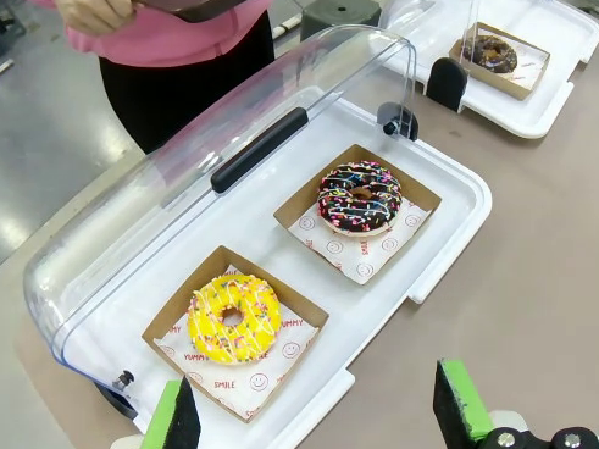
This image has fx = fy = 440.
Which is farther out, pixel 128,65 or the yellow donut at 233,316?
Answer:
pixel 128,65
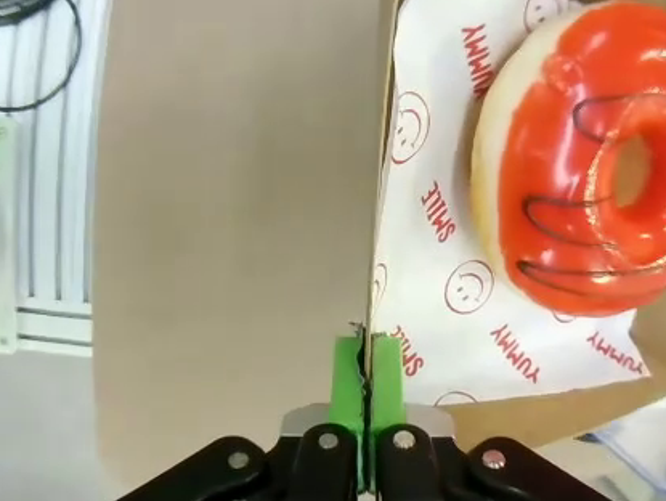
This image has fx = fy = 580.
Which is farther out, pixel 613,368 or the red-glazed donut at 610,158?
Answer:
pixel 613,368
